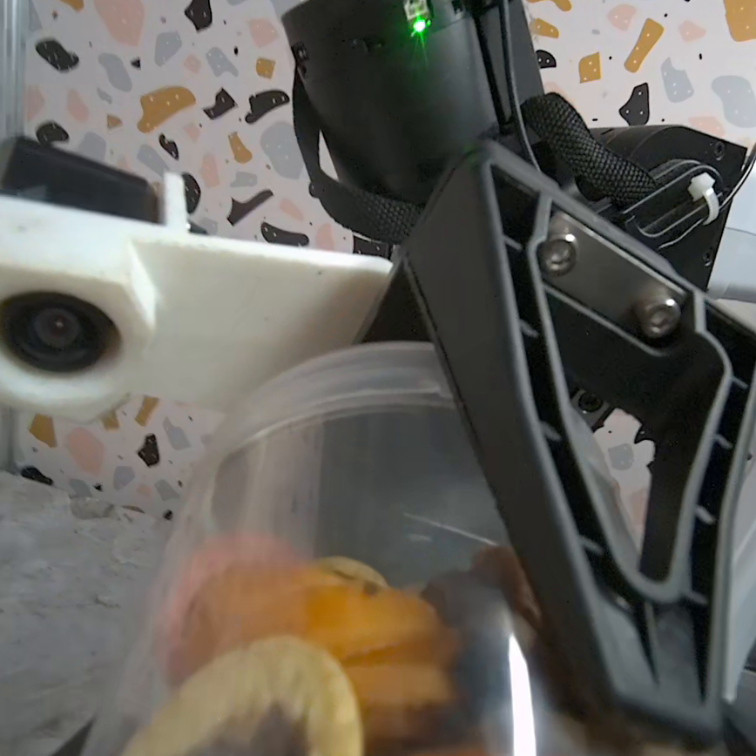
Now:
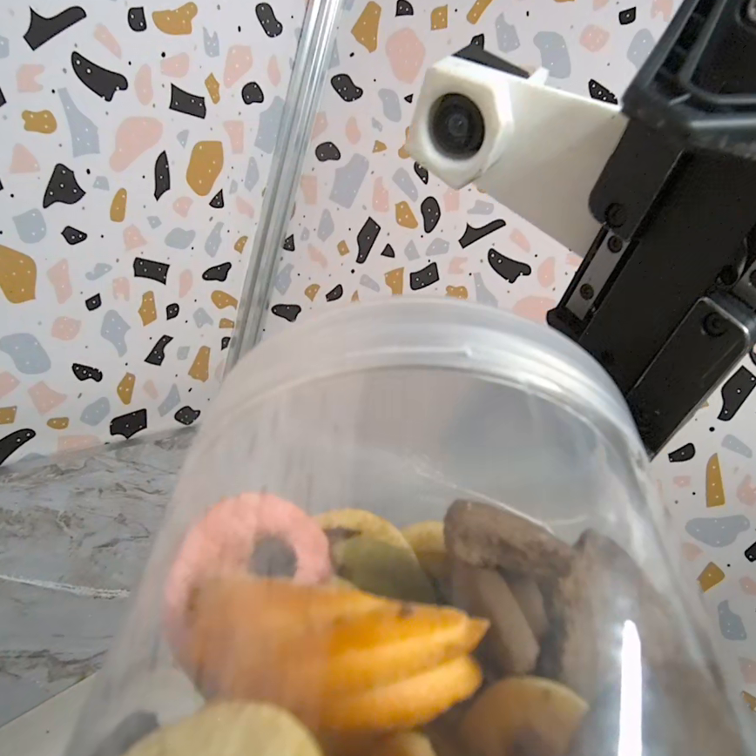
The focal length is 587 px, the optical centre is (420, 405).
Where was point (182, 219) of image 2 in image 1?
out of view
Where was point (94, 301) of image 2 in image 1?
out of view
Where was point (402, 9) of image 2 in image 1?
out of view
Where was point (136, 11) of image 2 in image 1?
out of view
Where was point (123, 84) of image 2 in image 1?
out of view
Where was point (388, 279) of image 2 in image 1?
hidden
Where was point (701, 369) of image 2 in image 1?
moved
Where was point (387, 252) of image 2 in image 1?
hidden
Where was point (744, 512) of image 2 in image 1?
hidden
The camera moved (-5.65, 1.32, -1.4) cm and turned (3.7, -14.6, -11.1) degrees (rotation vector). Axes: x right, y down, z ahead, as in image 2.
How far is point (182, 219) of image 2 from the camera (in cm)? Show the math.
Match in image 1: out of view, so can't triangulate
Estimated depth ≈ 70.9 cm
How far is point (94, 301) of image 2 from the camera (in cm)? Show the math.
Match in image 1: out of view, so can't triangulate
Estimated depth ≈ 64.9 cm
